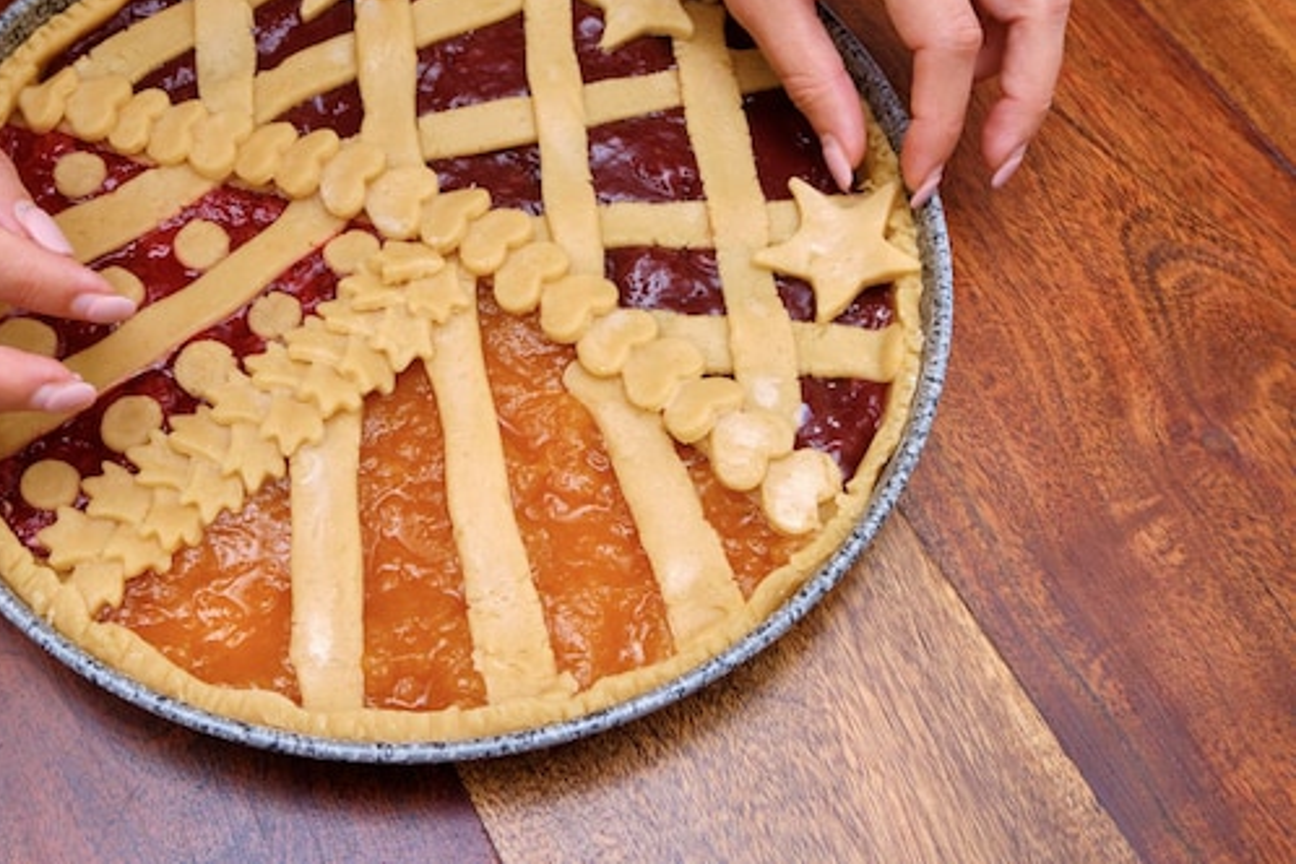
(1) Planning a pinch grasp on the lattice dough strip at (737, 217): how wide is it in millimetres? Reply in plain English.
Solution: 15 mm wide.
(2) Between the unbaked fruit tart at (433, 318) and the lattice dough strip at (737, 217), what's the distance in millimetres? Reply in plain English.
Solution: Roughly 90 mm.
